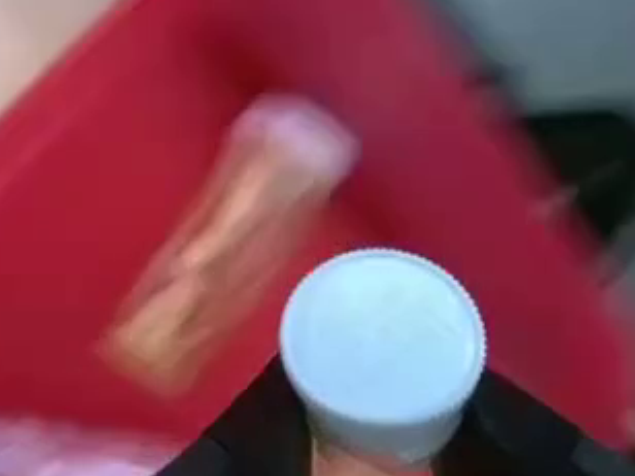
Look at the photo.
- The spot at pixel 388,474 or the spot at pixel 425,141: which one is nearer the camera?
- That's the spot at pixel 388,474.
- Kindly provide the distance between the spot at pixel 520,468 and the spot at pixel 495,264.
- Best guess: 7 cm.
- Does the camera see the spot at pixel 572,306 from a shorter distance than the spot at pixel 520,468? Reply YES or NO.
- NO
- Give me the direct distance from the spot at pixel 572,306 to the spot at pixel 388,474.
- Around 5 cm, point to point.
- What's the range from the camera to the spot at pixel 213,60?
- It's about 15 cm away.
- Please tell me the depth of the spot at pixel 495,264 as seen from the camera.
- Roughly 13 cm.
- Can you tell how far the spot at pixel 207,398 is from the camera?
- It's roughly 16 cm from the lens.
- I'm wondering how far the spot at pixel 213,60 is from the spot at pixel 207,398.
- I get 8 cm.
